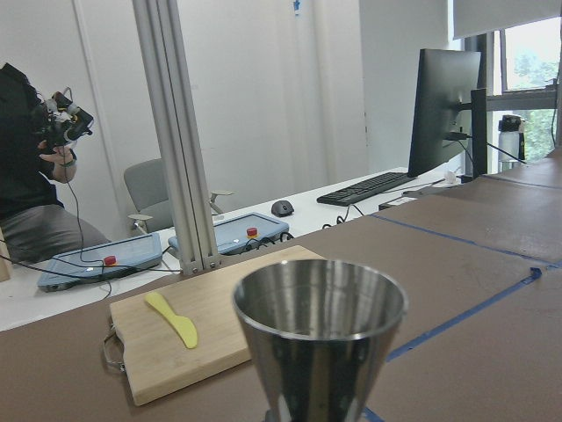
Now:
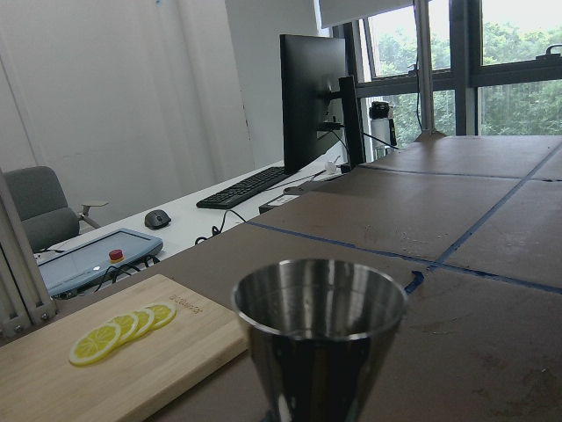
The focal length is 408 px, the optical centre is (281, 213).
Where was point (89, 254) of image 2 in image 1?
[227, 230]
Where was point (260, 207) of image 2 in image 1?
[380, 205]
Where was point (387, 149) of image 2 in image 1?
[514, 162]
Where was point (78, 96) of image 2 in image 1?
[218, 97]
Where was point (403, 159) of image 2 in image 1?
[531, 173]
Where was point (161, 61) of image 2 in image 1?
[291, 68]
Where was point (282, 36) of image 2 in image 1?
[422, 50]
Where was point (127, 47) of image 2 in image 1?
[264, 54]
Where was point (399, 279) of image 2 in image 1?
[516, 273]
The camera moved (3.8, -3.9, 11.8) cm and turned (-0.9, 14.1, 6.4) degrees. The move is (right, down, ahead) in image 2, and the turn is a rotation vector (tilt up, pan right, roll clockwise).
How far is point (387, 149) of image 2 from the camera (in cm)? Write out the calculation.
Match in image 1: (514, 162)
Lens distortion: small
Without the rotation = (514, 162) rotated by (0.9, -14.1, -6.4) degrees = (389, 143)
Parallax in y = 143 - 149 = -6 px, too small to triangulate
Depth by eye ~ 130.7 cm
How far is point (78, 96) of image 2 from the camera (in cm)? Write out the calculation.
Match in image 1: (218, 97)
Lens distortion: small
Without the rotation = (218, 97) rotated by (0.9, -14.1, -6.4) degrees = (94, 95)
Parallax in x = 94 - 78 = 16 px
Pixels from centre = 94 - 281 = -187 px
Depth = (focal length * move right - pixels from centre * move ahead) / parallax = (408 * 3.8 - (-187) * 11.8) / 16 = (1550.4 - (-2206.6)) / 16 = 3757 / 16 = 234.8 cm
